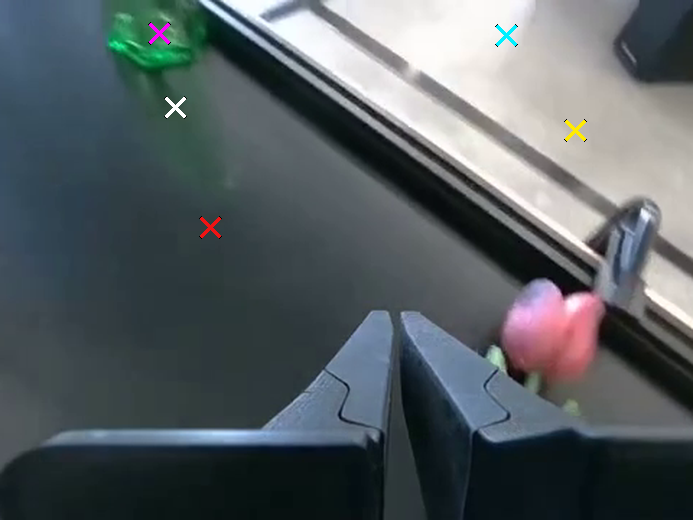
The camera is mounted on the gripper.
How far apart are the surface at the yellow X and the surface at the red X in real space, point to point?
about 168.1cm
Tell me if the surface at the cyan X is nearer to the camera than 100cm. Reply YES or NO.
NO
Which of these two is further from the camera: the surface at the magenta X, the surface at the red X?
the surface at the magenta X
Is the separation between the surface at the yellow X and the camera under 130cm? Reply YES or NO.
NO
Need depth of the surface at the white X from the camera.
about 29.3cm
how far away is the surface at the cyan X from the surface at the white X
about 193.6cm
